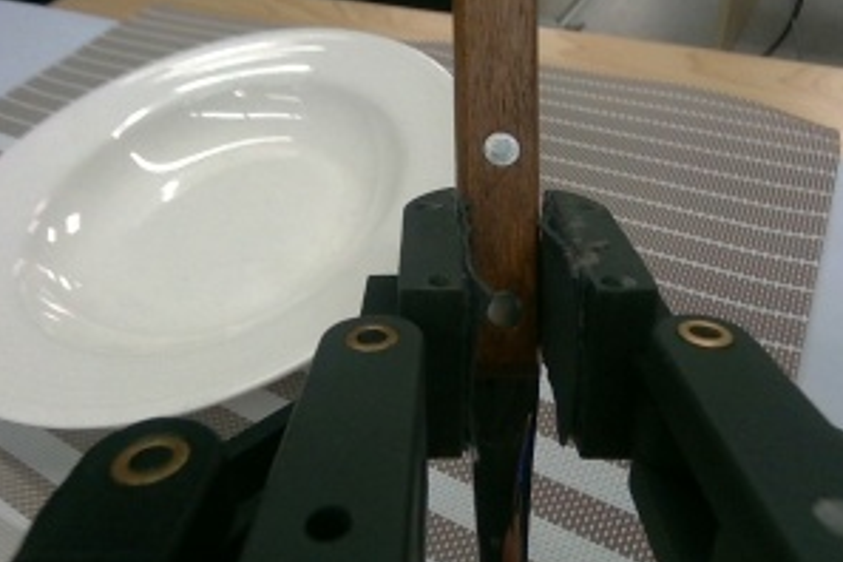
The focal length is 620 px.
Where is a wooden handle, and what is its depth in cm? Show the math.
Location: (509, 194)
Edges: (458, 147), (537, 147)
Size in pixels = 537 − 458 = 79 px
Physical size ≈ 1.2 cm
Depth = focal length × physical size / size in pixels = 620 × 1.2 / 79 = 9.4 cm
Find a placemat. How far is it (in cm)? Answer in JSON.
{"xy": [711, 168], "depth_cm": 25.5}
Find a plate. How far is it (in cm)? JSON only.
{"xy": [157, 248], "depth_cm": 26.0}
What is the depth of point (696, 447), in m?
0.062
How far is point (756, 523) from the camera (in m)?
0.051
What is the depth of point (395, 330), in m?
0.074
